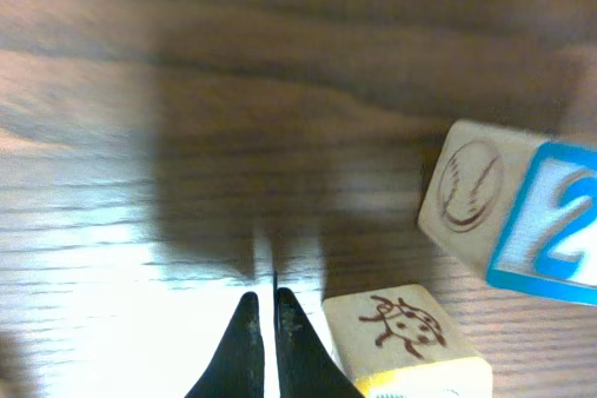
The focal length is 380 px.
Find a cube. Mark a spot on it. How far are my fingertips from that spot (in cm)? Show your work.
Where the fingertips would meet: pixel (257, 324), depth ≈ 9.5 cm
Cube: pixel (409, 357), depth ≈ 8.2 cm
Ahead = object depth - fingertip depth = 8.2 - 9.5 = -1.3 cm
Right of the fingertips ≈ 3.3 cm
Down from the fingertips ≈ 0.2 cm
Straight-line distance = √(ahead² + right² + down²) = √((-1.3)² + 3.3² + 0.2²) = 3.6 cm
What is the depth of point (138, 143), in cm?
9.4
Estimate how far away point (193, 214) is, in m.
0.099
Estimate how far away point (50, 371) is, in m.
0.110
